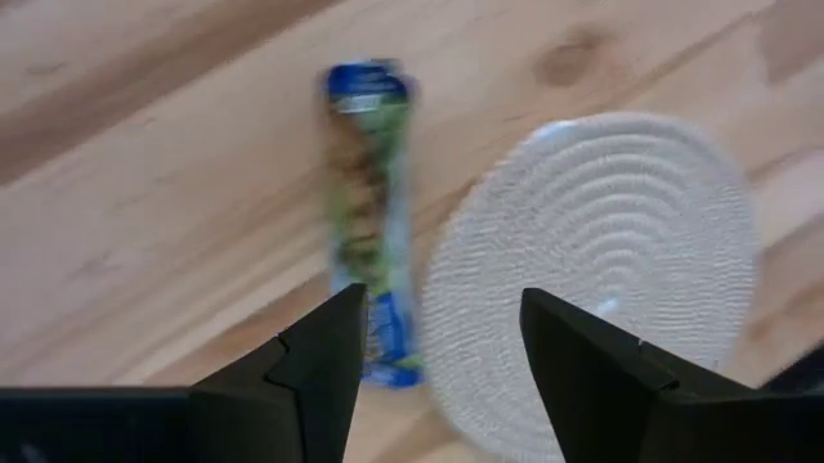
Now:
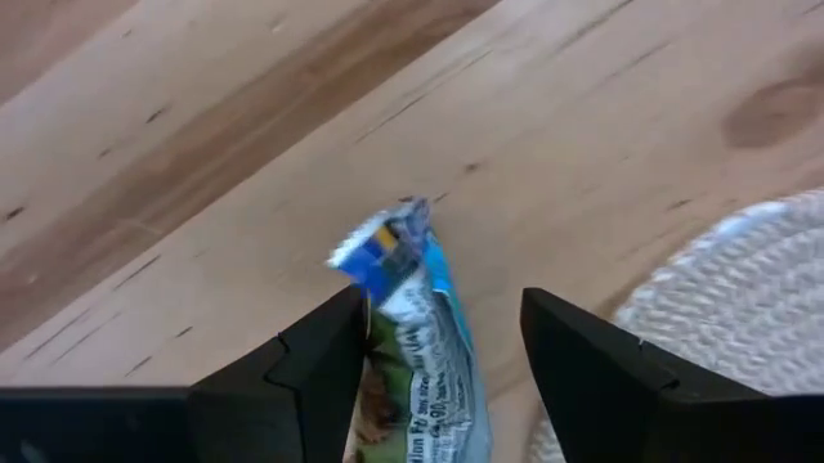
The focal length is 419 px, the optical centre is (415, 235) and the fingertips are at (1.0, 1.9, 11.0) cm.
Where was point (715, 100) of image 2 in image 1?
[530, 51]
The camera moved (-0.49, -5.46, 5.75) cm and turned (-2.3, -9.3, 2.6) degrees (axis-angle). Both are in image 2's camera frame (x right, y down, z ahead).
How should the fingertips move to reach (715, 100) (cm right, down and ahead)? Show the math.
Match in image 1: (530, 51)
Lens distortion: small
Corrected for the turn = (530, 51) rotated by (2.3, 9.3, -2.6) degrees = (601, 12)
Disparity in x = 601 - 715 = -114 px
Pixels from centre = 601 - 415 = 186 px
Depth = (focal length · move right - pixels from centre · move ahead) / disparity = (419 · (-0.49) - 186 · 5.75) / (-114) = (-205.31 - 1069.5) / (-114) = -1274.81 / (-114) = 11.2 cm
Right of the camera = (x - centre x) · depth / focal length = (715 - 415) · 11.2 / 419 = 8.0 cm
Down from the camera = (y - centre y) · depth / focal length = (100 - 235) · 11.2 / 419 = -3.6 cm
Offset = (right, down, depth) - fingertips = (8.0, -3.6, 11.2) - (1.0, 1.9, 11.0) = (7.0, -5.5, 0.2) cm
Between the fingers? no
